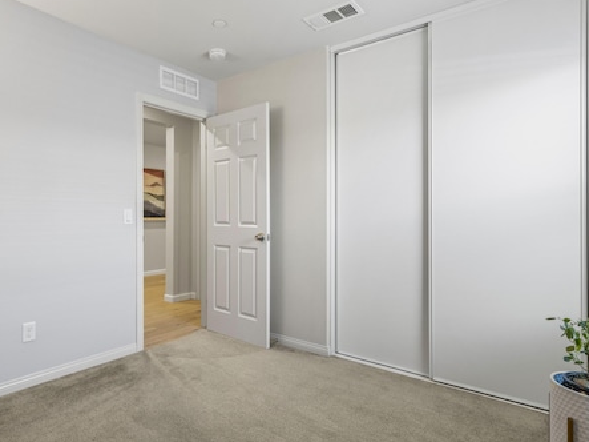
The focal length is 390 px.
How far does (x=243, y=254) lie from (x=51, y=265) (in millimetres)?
1549

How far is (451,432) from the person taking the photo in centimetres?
215

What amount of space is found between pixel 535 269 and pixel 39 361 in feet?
10.4

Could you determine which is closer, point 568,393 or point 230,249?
point 568,393

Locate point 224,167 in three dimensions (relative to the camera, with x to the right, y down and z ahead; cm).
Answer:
(-68, -51, 356)

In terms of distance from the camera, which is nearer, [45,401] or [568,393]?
[568,393]

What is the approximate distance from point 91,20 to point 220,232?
198 cm

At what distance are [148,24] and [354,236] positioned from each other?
7.15ft

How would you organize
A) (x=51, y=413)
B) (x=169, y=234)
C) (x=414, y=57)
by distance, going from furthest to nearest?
(x=169, y=234) > (x=414, y=57) > (x=51, y=413)

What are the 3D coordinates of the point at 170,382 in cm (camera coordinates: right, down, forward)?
(-84, 109, 251)

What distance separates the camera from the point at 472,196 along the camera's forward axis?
8.63ft

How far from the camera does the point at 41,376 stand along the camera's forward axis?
7.80 ft

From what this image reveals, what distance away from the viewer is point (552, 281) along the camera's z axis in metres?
2.42

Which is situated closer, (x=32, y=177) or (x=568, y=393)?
(x=568, y=393)

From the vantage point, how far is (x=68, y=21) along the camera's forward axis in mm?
2525

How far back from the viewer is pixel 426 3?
2.61 meters

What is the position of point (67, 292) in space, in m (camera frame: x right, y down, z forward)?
(-1.61, 0.50, 2.53)

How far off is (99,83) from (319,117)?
174 cm

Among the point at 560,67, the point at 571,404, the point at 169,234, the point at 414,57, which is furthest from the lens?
the point at 169,234

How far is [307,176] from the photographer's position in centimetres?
328

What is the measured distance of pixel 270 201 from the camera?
3474mm

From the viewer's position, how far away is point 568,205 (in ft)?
7.82

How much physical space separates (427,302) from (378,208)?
2.46ft
